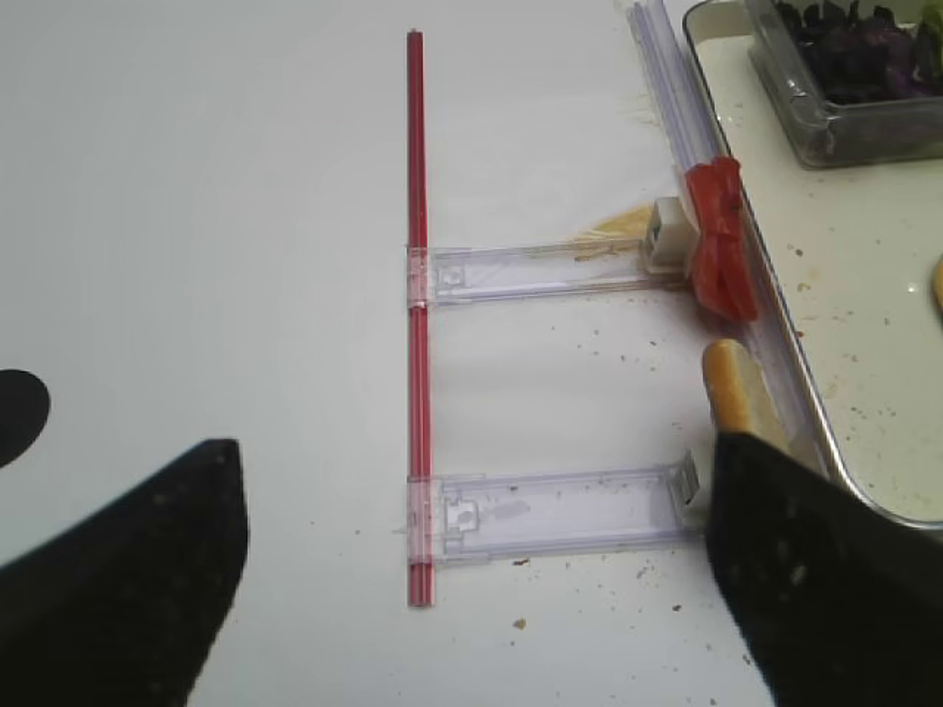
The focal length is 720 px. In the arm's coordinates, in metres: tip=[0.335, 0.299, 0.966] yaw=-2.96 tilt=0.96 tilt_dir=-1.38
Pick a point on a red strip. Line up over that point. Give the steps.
Red strip: pixel (420, 430)
Spot straight below the gripper: (481, 674)
Error right in the picture: about -0.029 m
Error up in the picture: about 0.109 m
Picture right, in the arm's axes = (cos(yaw), sin(yaw)) = (cos(-2.96), sin(-2.96)) = (-0.984, -0.181)
Picture up, in the arm's axes = (-sin(yaw), cos(yaw)) = (0.181, -0.984)
Move = error right * picture right + error up * picture up = -0.029 * (-0.984, -0.181) + 0.109 * (0.181, -0.984) = (0.048, -0.102) m
Goal = tip + move = (0.335, 0.299) + (0.048, -0.102) = (0.383, 0.197) m
Length of the move = sqrt(0.048^2 + (-0.102)^2) = 0.113 m
Lined up before the move (within 0.02 m)? 0.113 >= 0.02, so no
